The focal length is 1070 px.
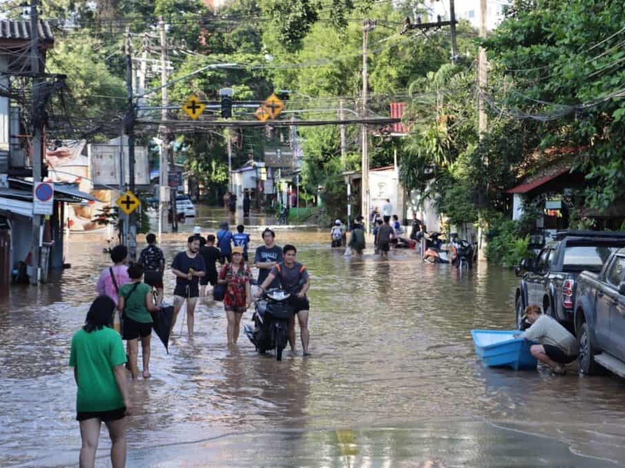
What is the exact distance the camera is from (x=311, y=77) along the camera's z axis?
69.2 metres

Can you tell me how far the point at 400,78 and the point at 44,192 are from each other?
4318 centimetres

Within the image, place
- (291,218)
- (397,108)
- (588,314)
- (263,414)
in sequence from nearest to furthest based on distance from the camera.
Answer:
1. (263,414)
2. (588,314)
3. (397,108)
4. (291,218)

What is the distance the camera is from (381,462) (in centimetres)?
914

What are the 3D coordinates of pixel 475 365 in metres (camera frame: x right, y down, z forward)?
(2.34, 1.89, 15.32)

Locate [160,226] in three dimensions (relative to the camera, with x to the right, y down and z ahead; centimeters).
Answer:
(-815, -40, 5737)

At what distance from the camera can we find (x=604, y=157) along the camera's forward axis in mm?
22459

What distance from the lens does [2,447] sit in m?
10.1

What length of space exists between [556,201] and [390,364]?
19.3 meters

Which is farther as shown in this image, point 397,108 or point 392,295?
point 397,108

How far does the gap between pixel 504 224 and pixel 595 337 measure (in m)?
22.4

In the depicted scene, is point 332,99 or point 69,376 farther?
point 332,99

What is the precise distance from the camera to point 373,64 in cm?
6666

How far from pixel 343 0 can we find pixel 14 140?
1119 centimetres

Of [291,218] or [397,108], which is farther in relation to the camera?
[291,218]

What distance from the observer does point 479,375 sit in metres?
14.4

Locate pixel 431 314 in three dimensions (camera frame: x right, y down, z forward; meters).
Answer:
(2.46, 1.66, 22.17)

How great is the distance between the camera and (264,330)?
15763 millimetres

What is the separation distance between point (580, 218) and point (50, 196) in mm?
14735

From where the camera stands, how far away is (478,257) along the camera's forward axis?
38024 mm

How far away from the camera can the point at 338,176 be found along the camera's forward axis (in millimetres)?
65803

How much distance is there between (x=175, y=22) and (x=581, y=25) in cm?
5895

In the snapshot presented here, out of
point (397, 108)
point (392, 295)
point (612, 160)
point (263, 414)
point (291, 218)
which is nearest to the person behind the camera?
point (263, 414)
